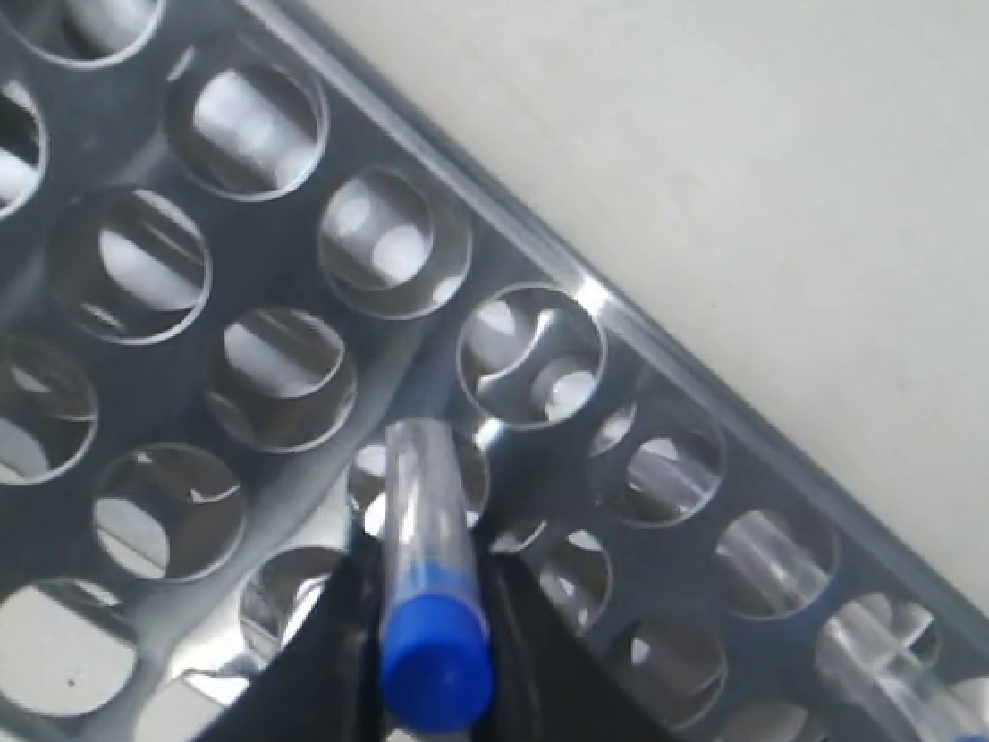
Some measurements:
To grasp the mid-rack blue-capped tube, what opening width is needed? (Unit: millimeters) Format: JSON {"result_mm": 11}
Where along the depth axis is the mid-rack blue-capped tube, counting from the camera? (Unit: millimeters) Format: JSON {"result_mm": 115}
